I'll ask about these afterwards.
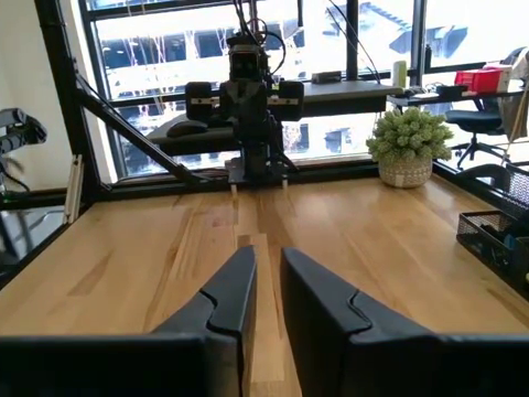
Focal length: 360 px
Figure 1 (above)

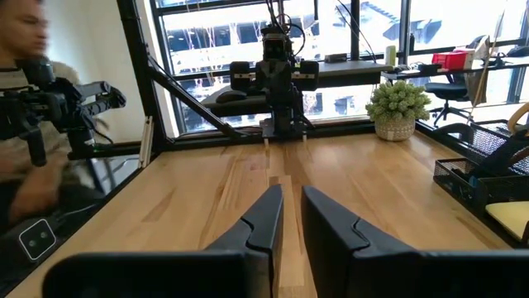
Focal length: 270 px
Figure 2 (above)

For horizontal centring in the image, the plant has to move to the left.
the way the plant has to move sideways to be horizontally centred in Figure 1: left.
